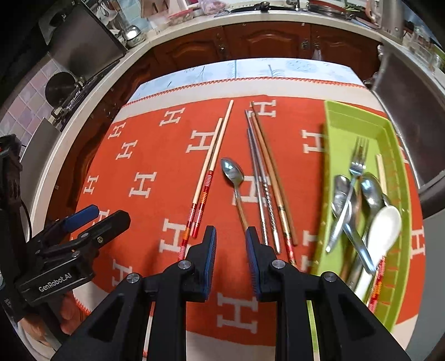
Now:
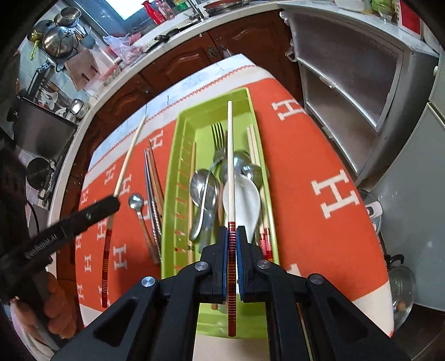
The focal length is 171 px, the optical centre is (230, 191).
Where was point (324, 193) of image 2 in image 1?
[413, 239]
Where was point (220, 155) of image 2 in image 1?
[357, 169]
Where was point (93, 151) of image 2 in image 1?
[138, 83]
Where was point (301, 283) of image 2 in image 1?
on the gripper
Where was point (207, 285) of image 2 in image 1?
on the gripper
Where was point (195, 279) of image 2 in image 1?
on the gripper
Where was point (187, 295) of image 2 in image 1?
on the gripper
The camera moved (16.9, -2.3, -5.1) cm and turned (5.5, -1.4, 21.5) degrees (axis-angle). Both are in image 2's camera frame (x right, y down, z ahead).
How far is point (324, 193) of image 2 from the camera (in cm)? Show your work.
Match in image 1: (413, 239)
Lens distortion: too large to triangulate
Depth by eye: about 16.7 cm
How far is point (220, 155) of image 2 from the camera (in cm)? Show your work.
Match in image 1: (357, 169)
Lens distortion: too large to triangulate
Depth by eye: about 23.0 cm
